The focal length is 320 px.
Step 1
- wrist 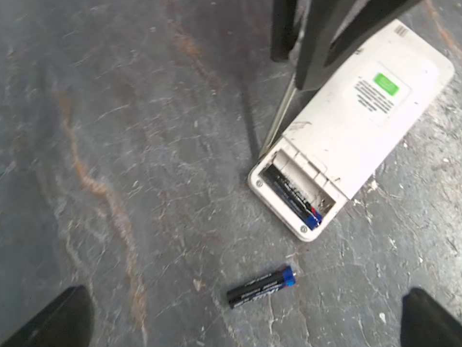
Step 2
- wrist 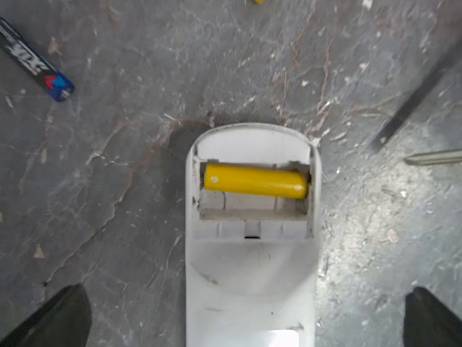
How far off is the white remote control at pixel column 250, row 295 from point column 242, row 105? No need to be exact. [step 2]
8 centimetres
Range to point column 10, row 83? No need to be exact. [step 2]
15 centimetres
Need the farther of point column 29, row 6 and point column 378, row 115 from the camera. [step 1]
point column 29, row 6
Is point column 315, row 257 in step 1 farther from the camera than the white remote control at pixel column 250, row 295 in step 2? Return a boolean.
true
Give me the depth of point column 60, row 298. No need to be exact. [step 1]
9 centimetres
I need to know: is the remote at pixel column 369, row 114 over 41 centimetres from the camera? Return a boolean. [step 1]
false
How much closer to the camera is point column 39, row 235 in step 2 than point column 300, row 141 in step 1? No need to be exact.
4 centimetres
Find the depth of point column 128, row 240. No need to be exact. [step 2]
16 centimetres
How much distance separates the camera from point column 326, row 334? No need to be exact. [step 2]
16 centimetres
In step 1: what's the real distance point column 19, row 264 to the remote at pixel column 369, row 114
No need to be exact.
25 centimetres
